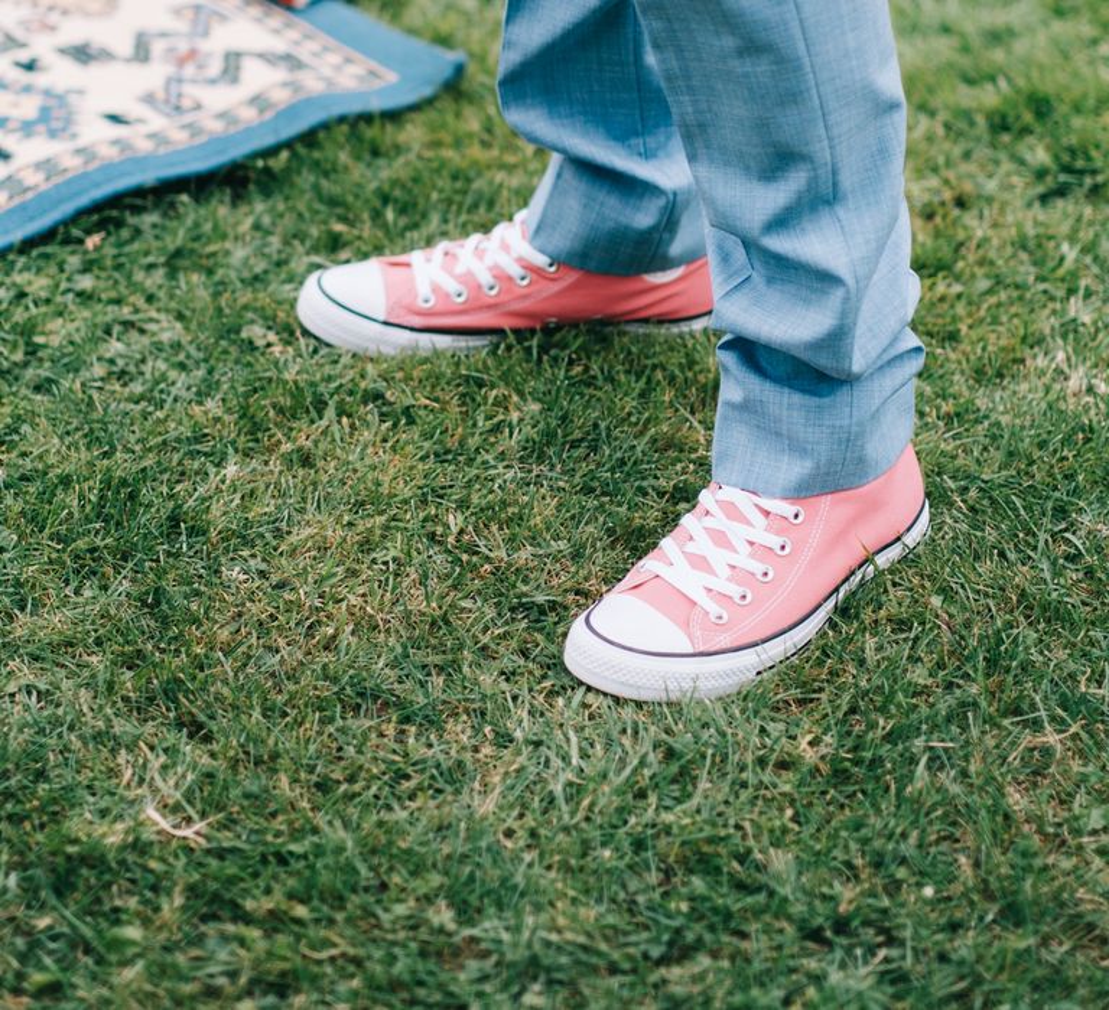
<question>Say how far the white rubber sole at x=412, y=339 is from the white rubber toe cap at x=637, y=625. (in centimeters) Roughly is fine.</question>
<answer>Best guess: 33 cm.</answer>
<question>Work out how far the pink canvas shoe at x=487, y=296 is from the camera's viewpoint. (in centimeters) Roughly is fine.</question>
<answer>Close to 128 cm.</answer>
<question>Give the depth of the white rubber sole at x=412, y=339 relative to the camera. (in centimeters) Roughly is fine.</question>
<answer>About 128 cm.</answer>
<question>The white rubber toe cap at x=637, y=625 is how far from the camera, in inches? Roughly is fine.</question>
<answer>Estimated at 41 in.</answer>
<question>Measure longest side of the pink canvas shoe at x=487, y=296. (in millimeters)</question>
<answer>It comes to about 289 mm.</answer>
